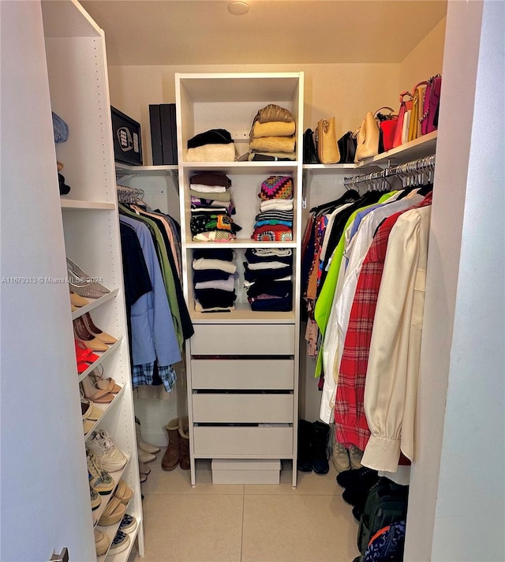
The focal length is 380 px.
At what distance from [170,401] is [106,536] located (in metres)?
1.07

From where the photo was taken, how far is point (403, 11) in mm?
1573

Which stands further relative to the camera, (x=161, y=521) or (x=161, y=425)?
(x=161, y=425)

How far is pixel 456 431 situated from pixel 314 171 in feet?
5.35

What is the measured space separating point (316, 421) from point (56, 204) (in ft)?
6.70

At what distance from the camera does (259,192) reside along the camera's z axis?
214cm

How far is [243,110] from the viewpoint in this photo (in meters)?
2.14

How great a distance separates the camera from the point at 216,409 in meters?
2.00

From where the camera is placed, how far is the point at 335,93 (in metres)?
2.13

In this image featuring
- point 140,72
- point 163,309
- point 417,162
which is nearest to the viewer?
point 417,162

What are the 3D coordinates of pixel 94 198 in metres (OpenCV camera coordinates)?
(-0.59, -0.31, 1.41)

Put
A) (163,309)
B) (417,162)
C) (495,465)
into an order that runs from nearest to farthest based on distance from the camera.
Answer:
(495,465), (417,162), (163,309)

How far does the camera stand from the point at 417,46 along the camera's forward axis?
1.87 metres

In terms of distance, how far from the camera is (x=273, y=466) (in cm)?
209

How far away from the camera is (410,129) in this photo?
1.37 metres

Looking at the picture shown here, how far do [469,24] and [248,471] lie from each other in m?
2.12

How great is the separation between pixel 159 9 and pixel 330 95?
3.32 ft

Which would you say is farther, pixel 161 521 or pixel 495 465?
pixel 161 521

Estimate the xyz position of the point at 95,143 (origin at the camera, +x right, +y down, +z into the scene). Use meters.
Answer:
(-0.57, -0.50, 1.37)

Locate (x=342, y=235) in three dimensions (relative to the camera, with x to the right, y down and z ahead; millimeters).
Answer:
(359, -182, 1516)

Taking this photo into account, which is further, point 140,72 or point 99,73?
point 140,72

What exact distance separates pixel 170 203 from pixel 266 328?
94cm

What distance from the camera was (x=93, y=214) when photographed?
1.41 m
